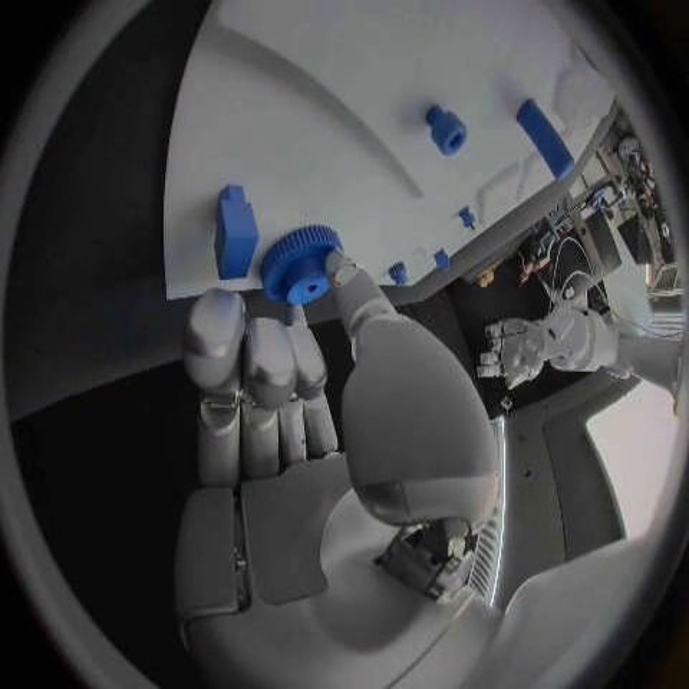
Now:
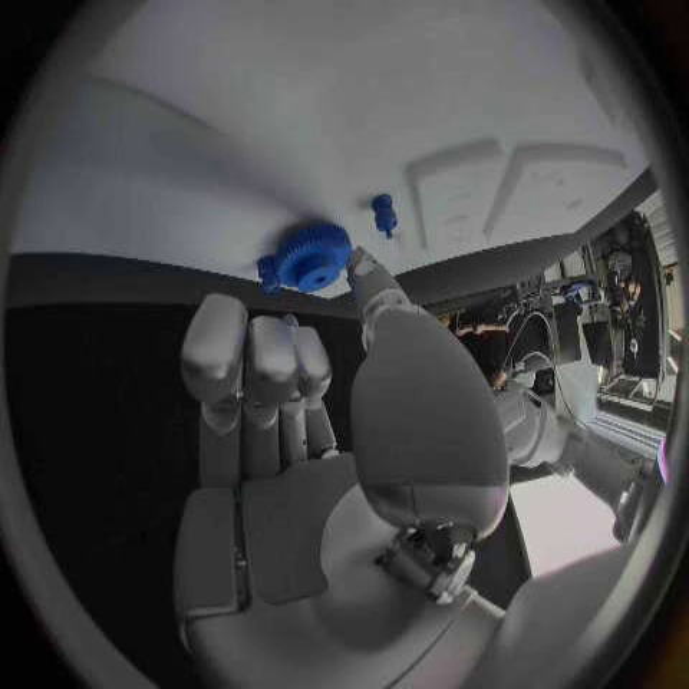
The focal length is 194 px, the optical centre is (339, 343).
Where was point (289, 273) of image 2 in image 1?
moved
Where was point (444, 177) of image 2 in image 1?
[495, 190]
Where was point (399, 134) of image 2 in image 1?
[478, 181]
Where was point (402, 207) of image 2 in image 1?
[472, 209]
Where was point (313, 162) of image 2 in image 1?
[442, 205]
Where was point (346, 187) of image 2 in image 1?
[451, 210]
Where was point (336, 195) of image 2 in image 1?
[445, 216]
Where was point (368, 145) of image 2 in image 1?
[465, 190]
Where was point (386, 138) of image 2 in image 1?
[473, 185]
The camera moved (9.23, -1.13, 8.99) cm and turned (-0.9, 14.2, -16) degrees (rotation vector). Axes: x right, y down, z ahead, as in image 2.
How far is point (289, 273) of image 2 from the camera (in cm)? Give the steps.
Match in image 1: it moved, so can't triangulate
Estimated depth ≈ 14.3 cm
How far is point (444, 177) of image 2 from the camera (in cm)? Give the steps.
Match in image 1: (495, 190)
Lens distortion: too large to triangulate
Estimated depth ≈ 8.2 cm
